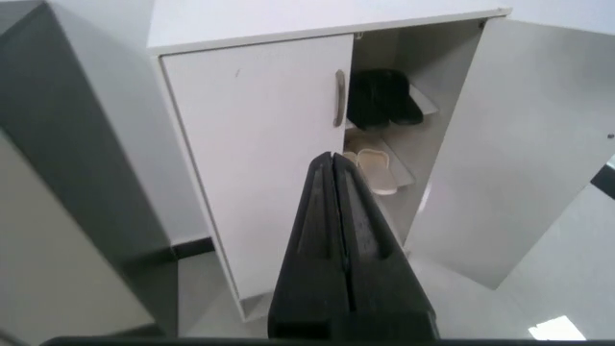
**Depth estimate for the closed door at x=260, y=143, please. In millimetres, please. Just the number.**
451

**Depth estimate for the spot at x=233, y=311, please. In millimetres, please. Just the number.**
824

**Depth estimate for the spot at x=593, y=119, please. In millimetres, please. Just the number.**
433

